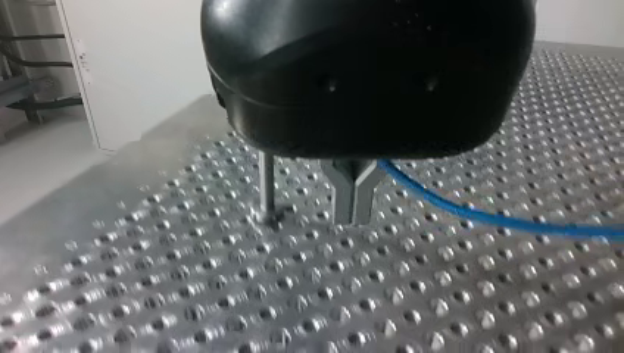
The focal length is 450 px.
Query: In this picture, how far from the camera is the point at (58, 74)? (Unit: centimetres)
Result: Roughly 184.6 centimetres.
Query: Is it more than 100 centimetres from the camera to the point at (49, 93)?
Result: Yes.
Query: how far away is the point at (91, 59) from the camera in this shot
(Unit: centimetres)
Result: Roughly 152.4 centimetres.
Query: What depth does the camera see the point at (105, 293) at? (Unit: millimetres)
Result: Roughly 205 millimetres.
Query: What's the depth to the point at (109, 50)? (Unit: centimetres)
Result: Roughly 148.4 centimetres.
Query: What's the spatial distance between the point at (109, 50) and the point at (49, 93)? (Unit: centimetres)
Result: Roughly 61.0 centimetres.
